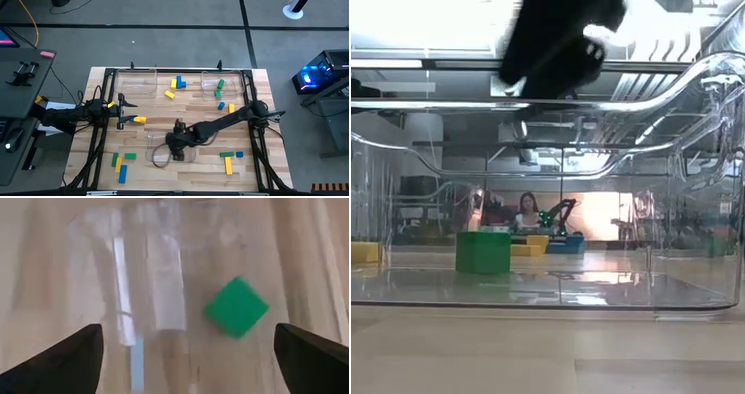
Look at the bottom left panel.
How deep is the green block near (x=237, y=306) relative to the fingertips, in the gripper's pointing direction?
=> 7.8 centimetres
Is the green block near (x=237, y=306) left or right of the gripper, and by how much?
=> Right 3.6 centimetres
